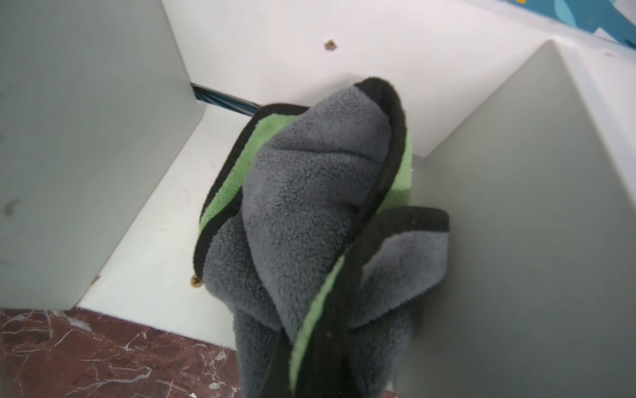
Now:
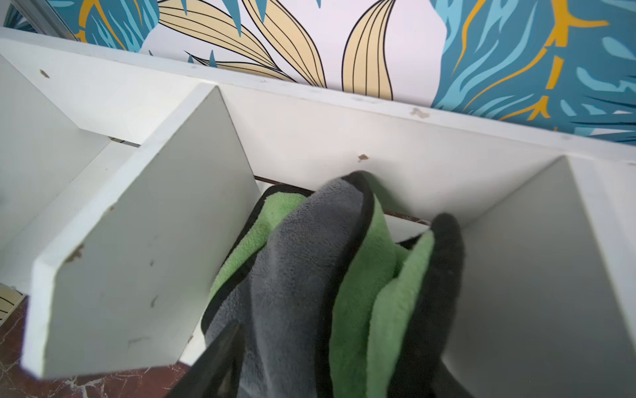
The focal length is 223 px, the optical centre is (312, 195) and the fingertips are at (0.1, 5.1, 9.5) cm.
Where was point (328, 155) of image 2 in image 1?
[290, 46]
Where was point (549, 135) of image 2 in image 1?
[534, 16]
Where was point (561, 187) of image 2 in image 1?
[549, 79]
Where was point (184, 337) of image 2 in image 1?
[85, 277]
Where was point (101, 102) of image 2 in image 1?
out of view
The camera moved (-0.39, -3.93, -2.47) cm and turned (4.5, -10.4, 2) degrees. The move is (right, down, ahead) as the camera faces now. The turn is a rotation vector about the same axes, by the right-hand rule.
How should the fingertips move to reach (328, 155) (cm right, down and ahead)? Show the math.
Match in image 1: (290, 46)
Lens distortion: small
Corrected for the turn = (290, 46) rotated by (-4.5, 10.4, -2) degrees = (326, 71)
Disparity in y = 71 − 155 = -84 px
Pixels from centre = 71 − 195 = -124 px
Depth = (focal length × move down − pixels from centre × move ahead) ÷ disparity = (223 × (-3.93) − (-124) × (-2.47)) ÷ (-84) = (-876.39 − 306.28) ÷ (-84) = -1182.67 ÷ (-84) = 14.1 cm
Right of the camera = (x − centre x) × depth ÷ focal length = (328 − 312) × 14.1 ÷ 223 = 1.0 cm
Down from the camera = (y − centre y) × depth ÷ focal length = (155 − 195) × 14.1 ÷ 223 = -2.5 cm
From the fingertips = (right, down, depth) − fingertips = (1.0, -2.5, 14.1) − (0.1, 5.1, 9.5) = (0.9, -7.6, 4.6) cm
Between the fingers? no
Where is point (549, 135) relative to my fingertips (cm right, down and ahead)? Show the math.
Match in image 1: (534, 16)
Lens distortion: small
Corrected for the turn = (534, 16) rotated by (-4.5, 10.4, -2) degrees = (605, -2)
Disparity in y = -2 − 135 = -137 px
Pixels from centre = -2 − 195 = -197 px
Depth = (focal length × move down − pixels from centre × move ahead) ÷ disparity = (223 × (-3.93) − (-197) × (-2.47)) ÷ (-137) = (-876.39 − 486.59) ÷ (-137) = -1362.98 ÷ (-137) = 9.9 cm
Right of the camera ≈ 10.6 cm
Down from the camera ≈ -2.5 cm
From the fingertips = (right, down, depth) − fingertips = (10.6, -2.5, 9.9) − (0.1, 5.1, 9.5) = (10.5, -7.6, 0.4) cm
Between the fingers? no
